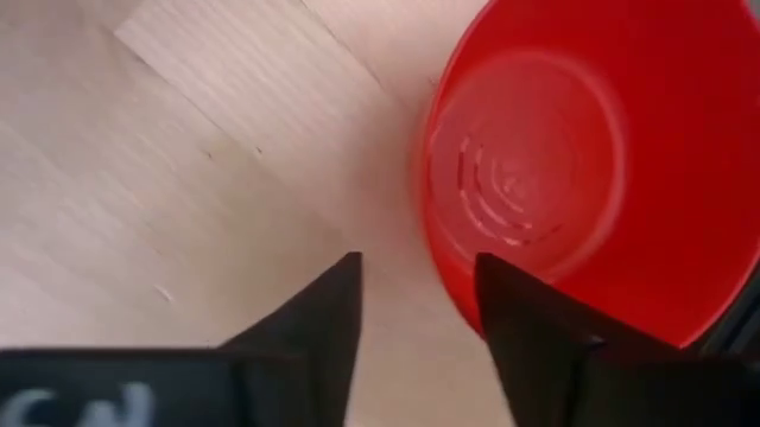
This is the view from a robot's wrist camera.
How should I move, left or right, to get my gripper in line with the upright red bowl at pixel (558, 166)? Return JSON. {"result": "right"}
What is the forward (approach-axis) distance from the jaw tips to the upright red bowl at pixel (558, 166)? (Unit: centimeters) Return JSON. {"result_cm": 5.3}
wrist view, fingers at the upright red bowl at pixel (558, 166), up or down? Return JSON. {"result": "up"}
